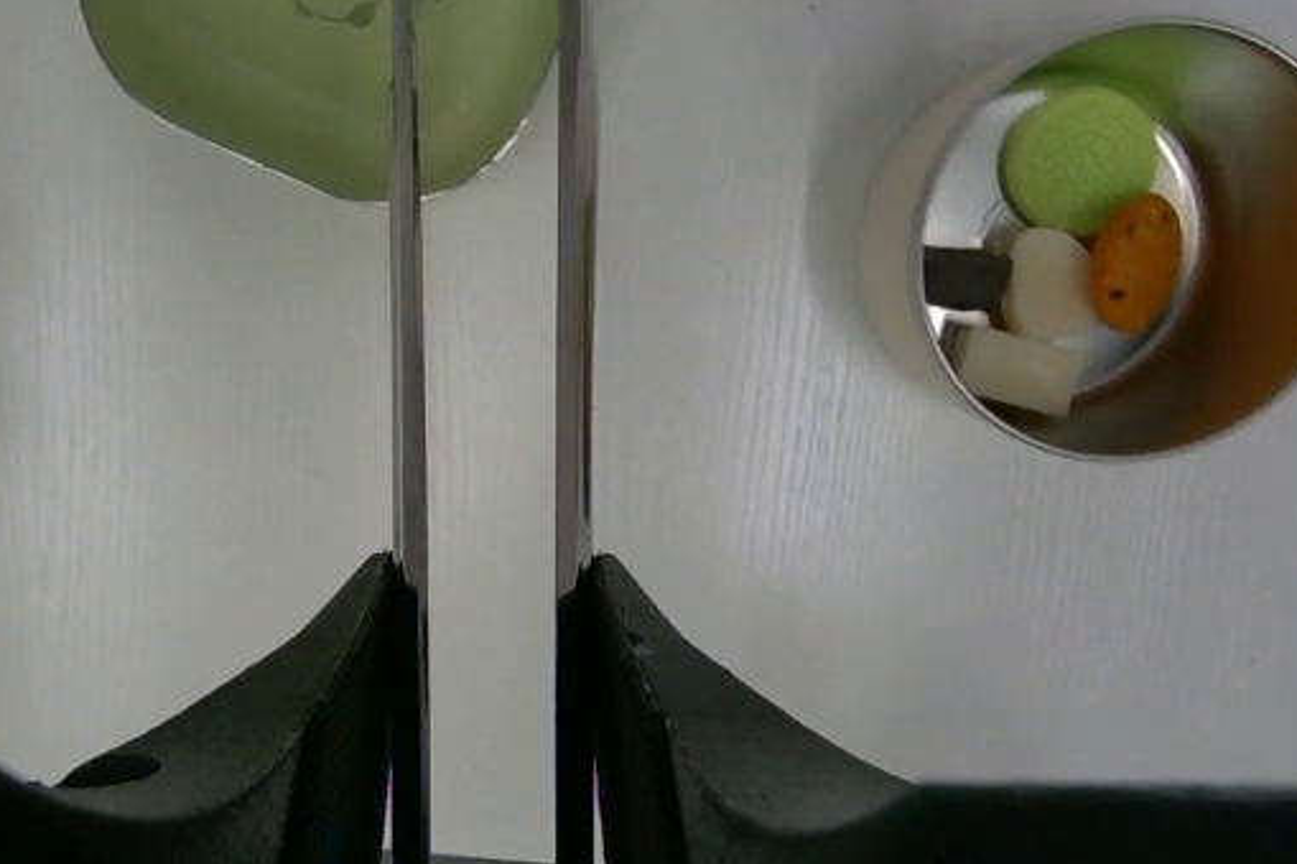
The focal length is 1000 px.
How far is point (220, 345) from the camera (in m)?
0.341
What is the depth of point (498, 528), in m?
0.348
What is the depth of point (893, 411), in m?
0.331
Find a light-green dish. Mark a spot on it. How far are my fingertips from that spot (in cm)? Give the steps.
Where the fingertips would meet: at (491, 567), depth ≈ 14.9 cm
Light-green dish: at (1081, 154), depth ≈ 30.3 cm
Ahead = object depth - fingertip depth = 30.3 - 14.9 = 15.4 cm
Right of the fingertips ≈ 17.7 cm
Down from the fingertips ≈ -10.5 cm
Straight-line distance = sqrt(ahead^2 + right^2 + down^2) = sqrt(15.4^2 + 17.7^2 + (-10.5)^2) = 25.7 cm
